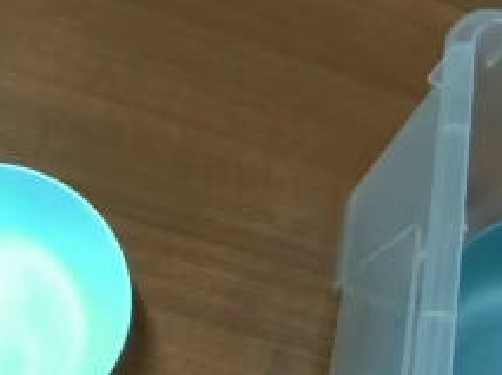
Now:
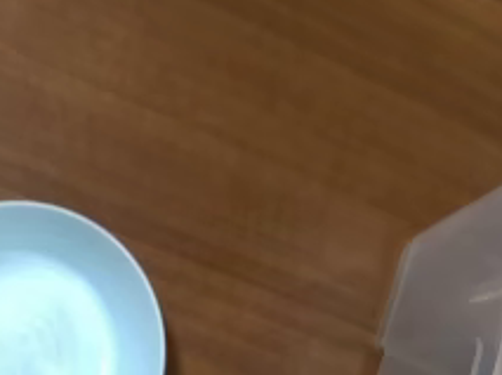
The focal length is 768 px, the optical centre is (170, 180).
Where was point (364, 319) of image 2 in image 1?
[319, 265]
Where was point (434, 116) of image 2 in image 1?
[357, 85]
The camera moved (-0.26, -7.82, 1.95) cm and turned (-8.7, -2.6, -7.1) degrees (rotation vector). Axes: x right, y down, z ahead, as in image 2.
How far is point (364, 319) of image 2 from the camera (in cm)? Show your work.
Same point in image 1: (319, 265)
Lens distortion: small
Without the rotation = (319, 265) rotated by (8.7, 2.6, 7.1) degrees = (350, 169)
Shift in y = 169 - 319 = -150 px
Pixels from centre = 169 - 180 = -11 px
Depth = (focal length · move down - pixels from centre · move ahead) / shift = (768 · (-7.82) - (-11) · 1.95) / (-150) = (-6005.76 - (-21.45)) / (-150) = -5984.31 / (-150) = 39.9 cm
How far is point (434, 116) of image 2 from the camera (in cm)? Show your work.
Same point in image 1: (357, 85)
Lens distortion: small
Without the rotation = (357, 85) rotated by (8.7, 2.6, 7.1) degrees = (419, -11)
Shift in y = -11 - 116 = -127 px
Pixels from centre = -11 - 180 = -191 px
Depth = (focal length · move down - pixels from centre · move ahead) / shift = (768 · (-7.82) - (-191) · 1.95) / (-127) = (-6005.76 - (-372.45)) / (-127) = -5633.31 / (-127) = 44.4 cm
